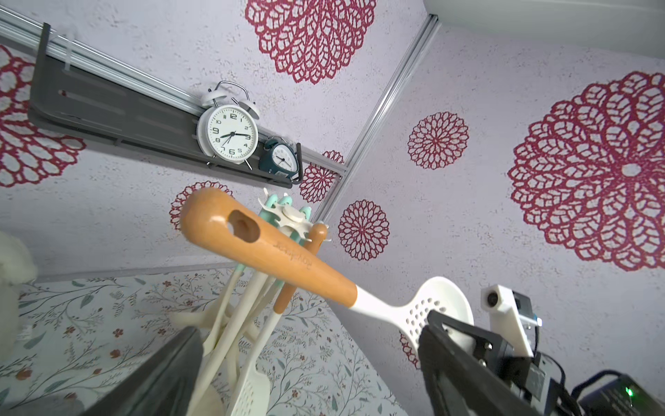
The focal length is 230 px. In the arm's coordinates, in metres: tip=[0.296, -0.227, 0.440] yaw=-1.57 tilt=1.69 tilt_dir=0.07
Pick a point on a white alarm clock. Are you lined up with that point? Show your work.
White alarm clock: at (227, 130)
Spot straight below the gripper: below the picture
Offset right in the picture ≈ -0.176 m
Offset up in the picture ≈ 0.387 m
Picture right, in the arm's axes = (cos(yaw), sin(yaw)) = (cos(-1.57), sin(-1.57)) = (0.001, -1.000)
Picture up, in the arm's axes = (-sin(yaw), cos(yaw)) = (1.000, 0.001)
Move = offset right * picture right + offset up * picture up = -0.176 * (0.001, -1.000) + 0.387 * (1.000, 0.001) = (0.387, 0.176) m
Goal = tip + move = (0.296, -0.227) + (0.387, 0.176) = (0.683, -0.051) m
Length of the move = sqrt(0.387^2 + 0.176^2) = 0.425 m
Lined up (within 0.02 m)? 0.425 >= 0.02, so no
